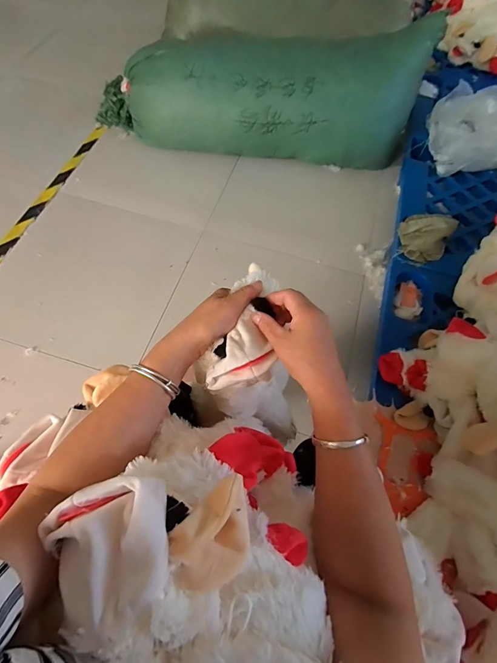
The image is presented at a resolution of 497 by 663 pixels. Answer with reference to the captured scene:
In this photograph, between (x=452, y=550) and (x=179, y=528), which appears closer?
(x=179, y=528)

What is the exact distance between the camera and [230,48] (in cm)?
126.7

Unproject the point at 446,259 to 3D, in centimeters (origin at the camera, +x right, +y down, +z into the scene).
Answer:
(62.7, -22.8, 112.7)

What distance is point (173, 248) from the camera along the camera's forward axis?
1.228 meters

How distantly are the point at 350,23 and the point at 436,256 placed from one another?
4.158 feet

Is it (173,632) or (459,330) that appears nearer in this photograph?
(173,632)

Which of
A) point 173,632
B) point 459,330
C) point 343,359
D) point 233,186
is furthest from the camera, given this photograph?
point 233,186

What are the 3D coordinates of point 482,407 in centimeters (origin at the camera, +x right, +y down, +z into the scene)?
(49.7, 16.1, 75.4)

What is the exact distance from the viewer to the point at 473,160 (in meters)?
1.297

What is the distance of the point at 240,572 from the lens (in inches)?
11.94

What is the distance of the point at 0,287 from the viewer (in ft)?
3.671

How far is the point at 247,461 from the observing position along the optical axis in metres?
0.392

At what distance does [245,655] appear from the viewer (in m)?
0.260

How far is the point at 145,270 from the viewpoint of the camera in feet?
3.900

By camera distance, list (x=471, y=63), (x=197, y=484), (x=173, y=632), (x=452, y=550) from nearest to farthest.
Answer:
(x=173, y=632), (x=197, y=484), (x=452, y=550), (x=471, y=63)

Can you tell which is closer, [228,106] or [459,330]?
[459,330]

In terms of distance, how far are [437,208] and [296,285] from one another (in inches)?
23.02

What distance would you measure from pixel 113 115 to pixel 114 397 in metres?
1.494

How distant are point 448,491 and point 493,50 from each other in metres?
2.017

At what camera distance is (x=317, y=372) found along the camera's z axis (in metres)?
0.385

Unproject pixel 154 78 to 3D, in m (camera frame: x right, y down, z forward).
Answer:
(-0.332, -0.896, 1.260)

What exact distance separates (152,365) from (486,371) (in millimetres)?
721

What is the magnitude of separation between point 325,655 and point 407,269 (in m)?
1.039
